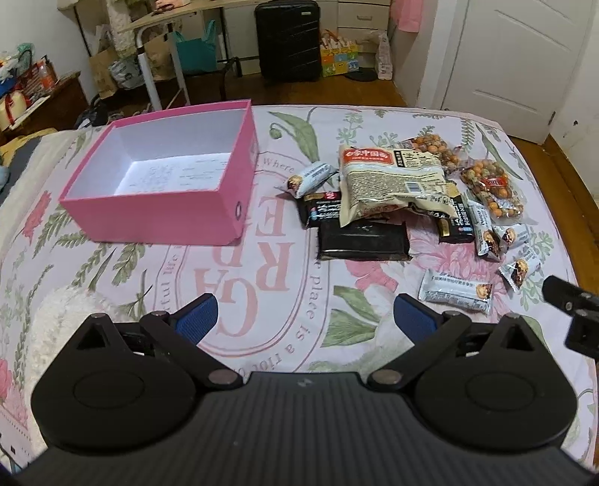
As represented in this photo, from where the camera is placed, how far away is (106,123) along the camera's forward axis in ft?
3.239

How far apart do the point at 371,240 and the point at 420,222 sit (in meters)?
0.099

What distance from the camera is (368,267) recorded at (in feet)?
1.146

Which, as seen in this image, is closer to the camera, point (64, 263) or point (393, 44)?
point (64, 263)

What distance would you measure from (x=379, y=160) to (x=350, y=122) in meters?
0.191

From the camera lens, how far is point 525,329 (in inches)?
2.65

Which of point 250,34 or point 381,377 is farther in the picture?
point 250,34

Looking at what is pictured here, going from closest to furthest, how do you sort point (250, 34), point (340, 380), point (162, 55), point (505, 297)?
point (340, 380)
point (505, 297)
point (162, 55)
point (250, 34)

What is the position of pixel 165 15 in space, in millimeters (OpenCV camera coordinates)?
(-511, -802, 705)

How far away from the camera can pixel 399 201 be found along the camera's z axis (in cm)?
34.1

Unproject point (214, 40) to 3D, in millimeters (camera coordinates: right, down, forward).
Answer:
(-524, -1132, 1316)

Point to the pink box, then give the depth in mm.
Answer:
(150, 221), 335 mm

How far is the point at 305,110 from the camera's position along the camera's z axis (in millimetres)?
579

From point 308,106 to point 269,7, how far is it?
106.2 cm

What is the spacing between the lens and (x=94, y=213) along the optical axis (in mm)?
324

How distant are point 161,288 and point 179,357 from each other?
1.039 feet

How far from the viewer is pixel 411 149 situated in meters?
0.448

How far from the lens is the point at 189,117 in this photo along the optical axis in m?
0.426
